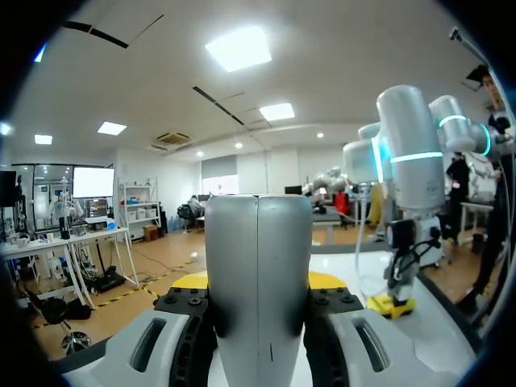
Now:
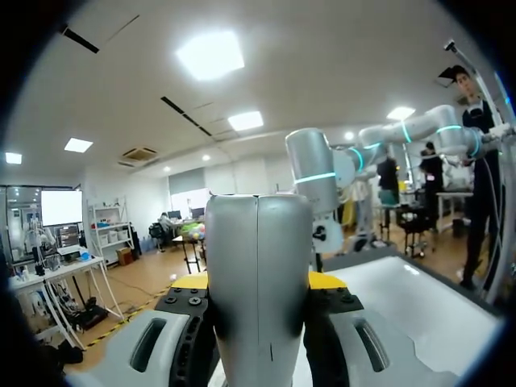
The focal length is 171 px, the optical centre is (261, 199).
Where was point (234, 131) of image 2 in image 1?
[266, 121]
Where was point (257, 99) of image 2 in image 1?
[288, 92]
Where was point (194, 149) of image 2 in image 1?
[227, 136]
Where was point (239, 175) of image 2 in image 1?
[271, 164]
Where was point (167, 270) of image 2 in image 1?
[189, 248]
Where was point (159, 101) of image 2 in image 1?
[190, 90]
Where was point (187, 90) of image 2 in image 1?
[218, 81]
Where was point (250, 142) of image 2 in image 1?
[282, 133]
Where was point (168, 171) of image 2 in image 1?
[201, 156]
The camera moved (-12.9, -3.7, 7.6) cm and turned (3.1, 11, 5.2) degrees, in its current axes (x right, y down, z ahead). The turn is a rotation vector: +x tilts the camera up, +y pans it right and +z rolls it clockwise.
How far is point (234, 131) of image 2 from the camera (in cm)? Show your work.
In image 1: (266, 121)
Lens distortion: too large to triangulate
Depth by eye ≈ 346.4 cm
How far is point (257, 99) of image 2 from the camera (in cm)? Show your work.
In image 1: (288, 92)
Lens distortion: too large to triangulate
Depth by eye ≈ 238.4 cm
